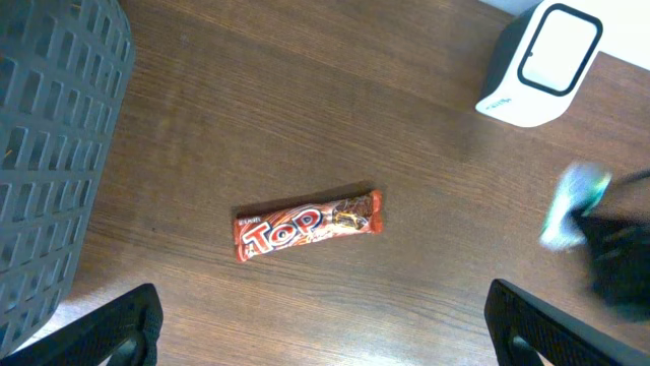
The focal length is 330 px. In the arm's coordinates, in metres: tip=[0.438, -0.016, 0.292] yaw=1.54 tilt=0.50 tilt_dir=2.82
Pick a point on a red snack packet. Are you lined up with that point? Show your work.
Red snack packet: at (297, 227)
Where the gripper would land: (287, 219)
Gap right in the picture: about 0.011 m
Gap up in the picture: about -0.009 m
Picture right, in the arm's axes = (cos(yaw), sin(yaw)) = (cos(1.54), sin(1.54)) = (0.031, 1.000)
Picture up, in the arm's axes = (-sin(yaw), cos(yaw)) = (-1.000, 0.031)
Move = gap right * picture right + gap up * picture up = 0.011 * (0.031, 1.000) + (-0.009) * (-1.000, 0.031) = (0.009, 0.011) m
Goal = tip + move = (0.438, -0.016) + (0.009, 0.011) = (0.447, -0.005) m
Distance to move = sqrt(0.009^2 + 0.011^2) = 0.014 m
Lined up (within 0.02 m)? 0.014 < 0.02, so yes
